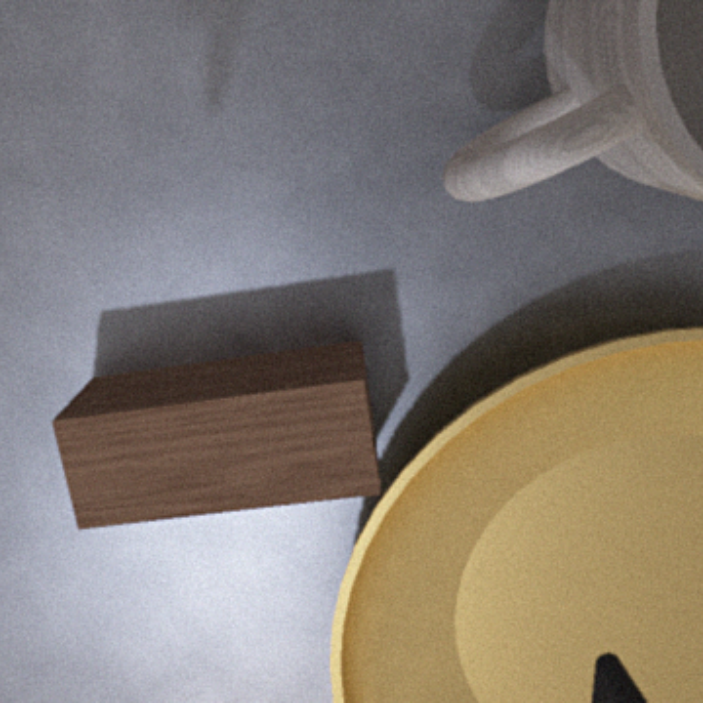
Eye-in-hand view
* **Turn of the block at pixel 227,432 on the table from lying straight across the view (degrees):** 8
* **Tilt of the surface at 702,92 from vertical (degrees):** 90
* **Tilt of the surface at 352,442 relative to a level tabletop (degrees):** 0
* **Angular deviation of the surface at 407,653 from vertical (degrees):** 67
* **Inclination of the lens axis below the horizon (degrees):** 74
